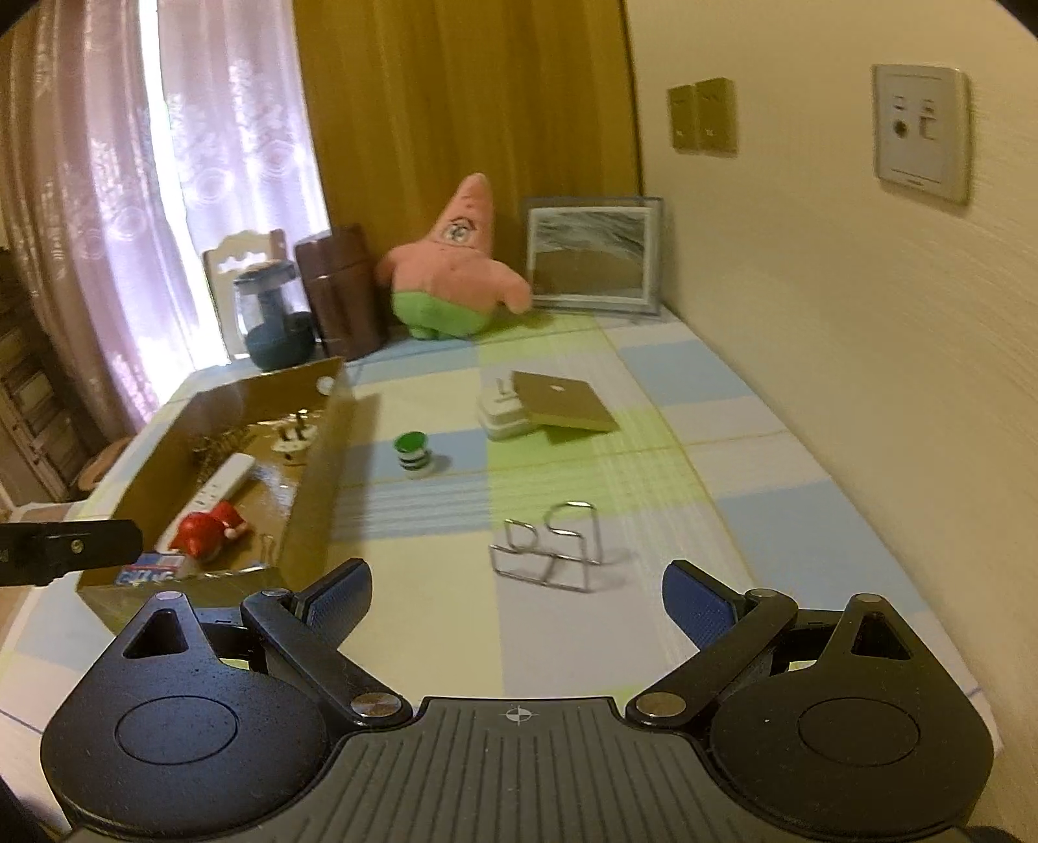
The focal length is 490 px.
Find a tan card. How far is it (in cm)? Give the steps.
Pixel: (545, 406)
Edges: (517, 396), (607, 409)
Size in pixels = sqrt((607 - 517)^2 + (409 - 396)^2) = 91 px
Actual size ≈ 9.1 cm
Depth = focal length * actual size / size in pixels = 490 * 9.1 / 91 = 49.0 cm
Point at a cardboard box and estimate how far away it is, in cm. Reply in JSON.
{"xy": [318, 467], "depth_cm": 39.0}
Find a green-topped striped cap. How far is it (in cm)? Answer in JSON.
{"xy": [414, 454], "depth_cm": 42.5}
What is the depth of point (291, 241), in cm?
140.4
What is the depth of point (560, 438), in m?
0.461
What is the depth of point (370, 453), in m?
0.482
